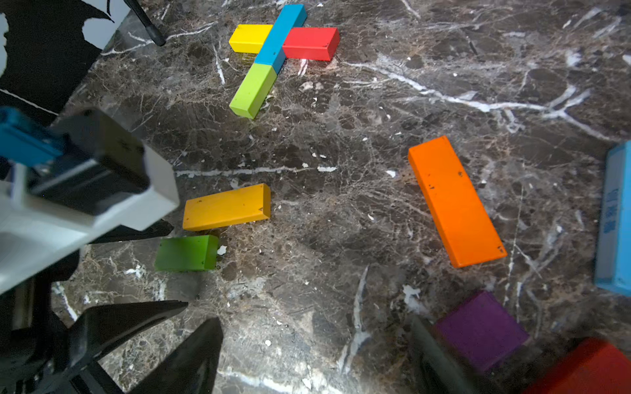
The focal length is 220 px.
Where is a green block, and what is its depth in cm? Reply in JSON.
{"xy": [248, 99], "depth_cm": 24.9}
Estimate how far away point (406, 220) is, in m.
0.174
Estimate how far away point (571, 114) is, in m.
0.162
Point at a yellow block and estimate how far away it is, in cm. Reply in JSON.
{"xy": [242, 206], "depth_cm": 20.6}
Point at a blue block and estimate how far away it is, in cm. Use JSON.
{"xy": [292, 17], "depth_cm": 27.1}
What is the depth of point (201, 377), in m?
0.081
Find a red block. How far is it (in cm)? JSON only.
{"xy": [310, 43], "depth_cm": 24.7}
